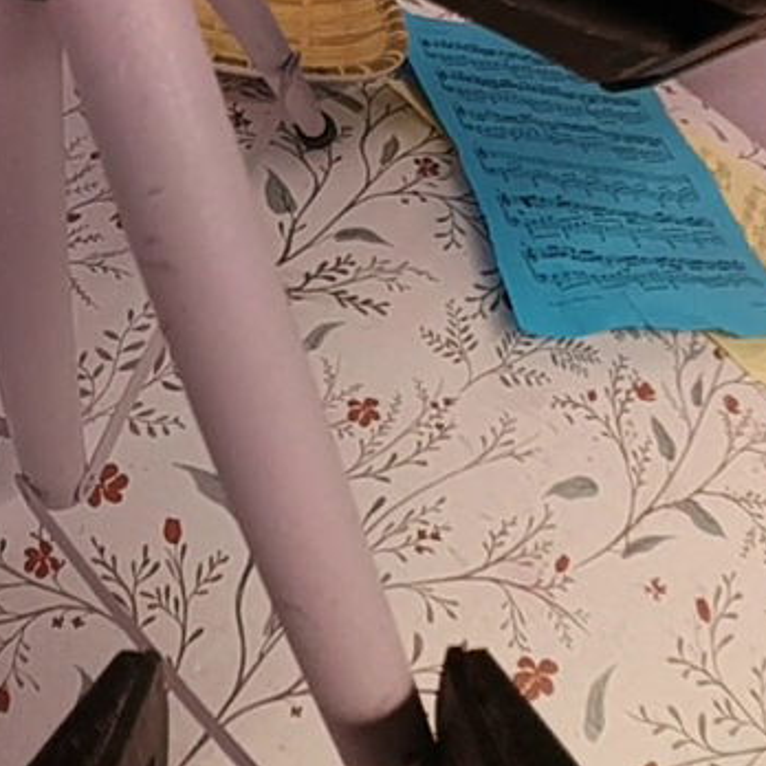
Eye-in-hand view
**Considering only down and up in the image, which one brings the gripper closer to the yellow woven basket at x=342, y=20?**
up

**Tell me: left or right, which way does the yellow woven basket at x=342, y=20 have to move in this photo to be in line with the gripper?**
left

